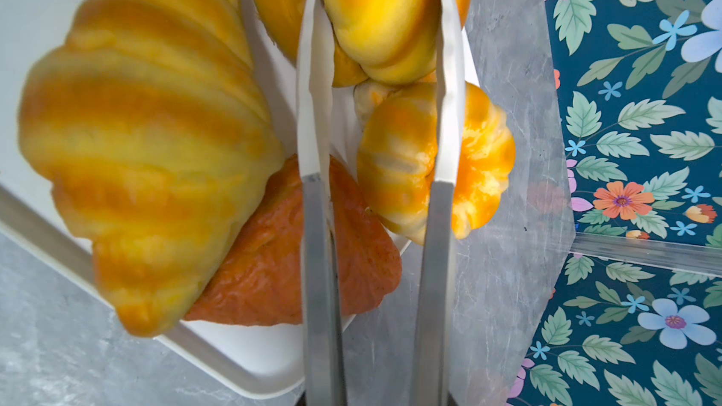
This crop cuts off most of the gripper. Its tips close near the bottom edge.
[request] If the end effector should aim straight at the croissant at pixel (145, 166), what in-plane move is needed?
(A) left 6.5 cm; up 6.7 cm
(B) right 6.5 cm; down 6.7 cm
(C) left 6.5 cm; down 6.7 cm
(D) right 6.5 cm; up 6.7 cm
[reply] (A) left 6.5 cm; up 6.7 cm
[request] Tell me which way, left or right, the TCP should go for the small bun at pixel (397, 166).
(A) left
(B) right
[reply] (B) right
[request] Could you tell me the side and height adjustment to line the gripper up with the orange-brown triangle at pixel (273, 277)?
(A) right 4.5 cm; up 1.2 cm
(B) left 4.5 cm; up 1.2 cm
[reply] (B) left 4.5 cm; up 1.2 cm
[request] How much farther forward along the gripper's axis is the orange-brown triangle at pixel (273, 277) than the fingertips?
(A) 1.5 cm
(B) 2.7 cm
(C) 0.8 cm
(D) 5.0 cm
[reply] (D) 5.0 cm
[request] How far does the TCP still need to travel forward to reach the level of the small bun at pixel (397, 166)?
(A) 3.9 cm
(B) 8.0 cm
[reply] (B) 8.0 cm
[request] How far must the jaws travel forward to reach the level of the croissant at pixel (145, 166) (centimetres)?
[reply] 2.2 cm
